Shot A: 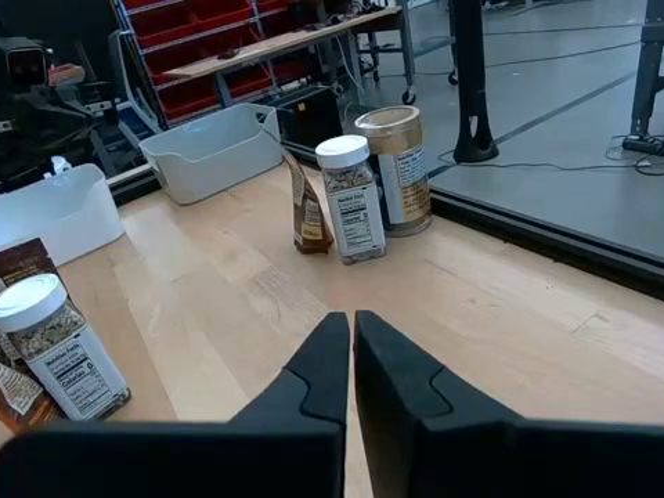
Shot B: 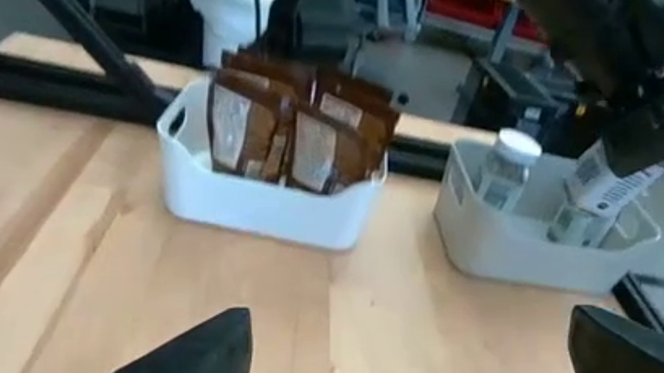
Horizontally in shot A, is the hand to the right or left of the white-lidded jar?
Right
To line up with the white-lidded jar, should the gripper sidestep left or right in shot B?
Right
